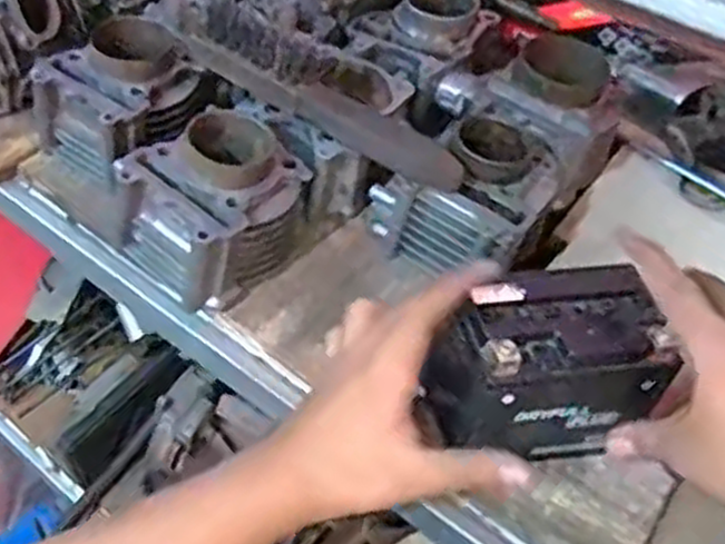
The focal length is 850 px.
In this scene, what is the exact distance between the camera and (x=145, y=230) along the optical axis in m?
0.584

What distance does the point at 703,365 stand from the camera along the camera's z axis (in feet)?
1.472

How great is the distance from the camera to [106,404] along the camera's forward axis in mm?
1088

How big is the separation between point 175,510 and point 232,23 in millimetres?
364

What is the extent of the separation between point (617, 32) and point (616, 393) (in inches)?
16.00

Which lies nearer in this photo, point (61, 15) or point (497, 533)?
point (497, 533)

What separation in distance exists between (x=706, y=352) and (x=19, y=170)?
48.8 cm

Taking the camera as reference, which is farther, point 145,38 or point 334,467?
point 145,38

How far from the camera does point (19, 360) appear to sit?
1.115 meters

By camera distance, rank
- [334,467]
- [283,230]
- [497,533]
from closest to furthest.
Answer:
[334,467], [497,533], [283,230]

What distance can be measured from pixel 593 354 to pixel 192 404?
53.9cm

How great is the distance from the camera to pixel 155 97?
24.38 inches

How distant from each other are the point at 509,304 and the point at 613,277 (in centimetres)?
6.8

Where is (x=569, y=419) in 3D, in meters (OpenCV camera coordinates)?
(0.115, 0.084, 0.532)

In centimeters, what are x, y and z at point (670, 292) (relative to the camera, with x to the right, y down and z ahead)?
(15.7, 0.9, 48.5)

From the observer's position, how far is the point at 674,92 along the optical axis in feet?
2.533

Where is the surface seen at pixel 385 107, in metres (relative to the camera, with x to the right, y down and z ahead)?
(0.016, -0.133, 0.687)

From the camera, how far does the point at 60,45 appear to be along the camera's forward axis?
657mm

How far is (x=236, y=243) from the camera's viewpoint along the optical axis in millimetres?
569

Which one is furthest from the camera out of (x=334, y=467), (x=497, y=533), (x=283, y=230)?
(x=283, y=230)

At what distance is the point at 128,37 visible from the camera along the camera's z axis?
64.9 cm

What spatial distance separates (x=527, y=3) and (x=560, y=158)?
219mm
